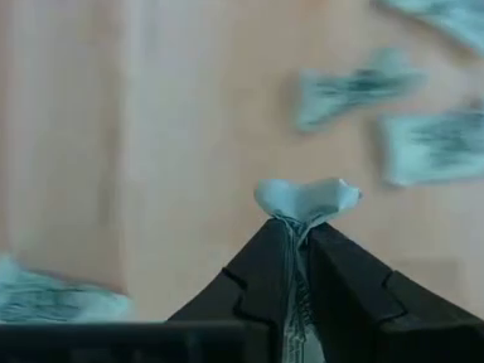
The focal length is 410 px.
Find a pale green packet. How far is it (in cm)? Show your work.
Position in the image: (465, 143)
Opposite edges: (449, 112), (458, 177)
Apparent span = sqrt((458 - 449)^2 + (177 - 112)^2) = 66 px
Actual span: about 2.7 cm
Distance = focal length * actual span / apparent span = 410 * 2.7 / 66 = 16.8 cm
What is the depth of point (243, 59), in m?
0.172
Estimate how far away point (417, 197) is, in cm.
16.9
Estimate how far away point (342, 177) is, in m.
0.168
